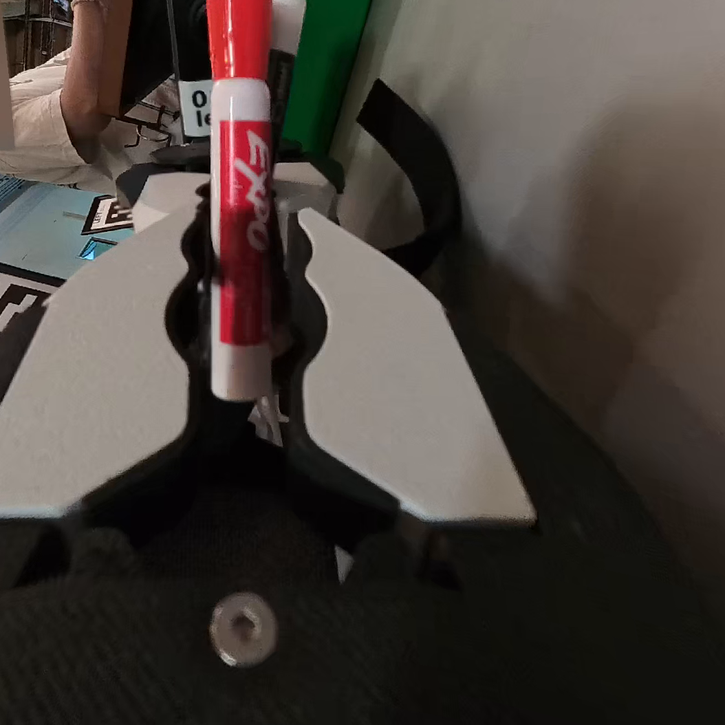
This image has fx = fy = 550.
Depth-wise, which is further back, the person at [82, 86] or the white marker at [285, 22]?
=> The person
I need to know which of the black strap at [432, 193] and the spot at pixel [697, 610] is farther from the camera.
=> The black strap at [432, 193]
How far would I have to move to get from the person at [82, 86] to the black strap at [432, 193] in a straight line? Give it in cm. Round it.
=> 84 centimeters
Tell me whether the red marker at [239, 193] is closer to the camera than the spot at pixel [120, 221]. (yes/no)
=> Yes
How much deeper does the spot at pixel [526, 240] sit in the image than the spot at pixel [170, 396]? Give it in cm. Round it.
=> 8 centimeters
